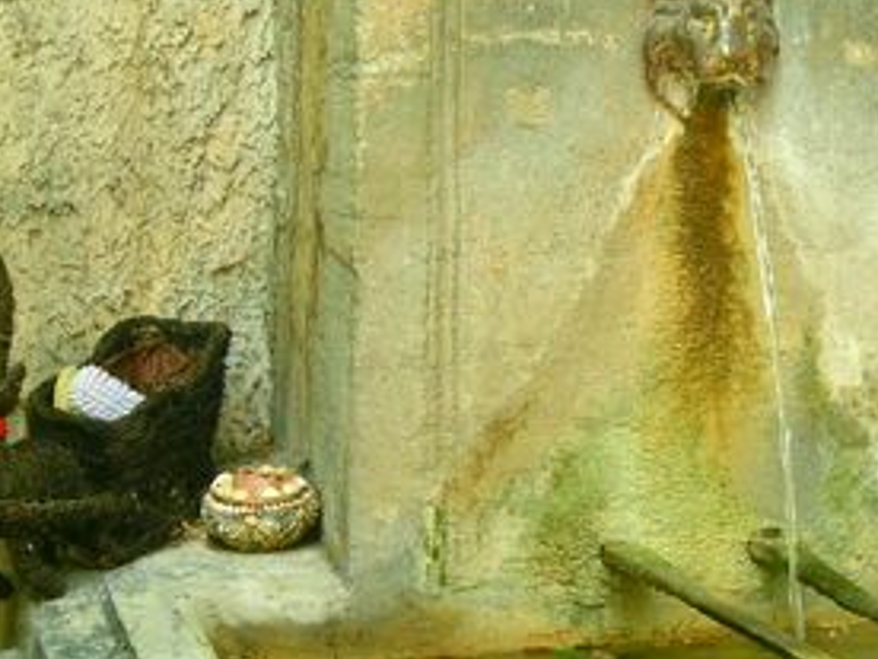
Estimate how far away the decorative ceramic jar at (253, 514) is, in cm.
352.1
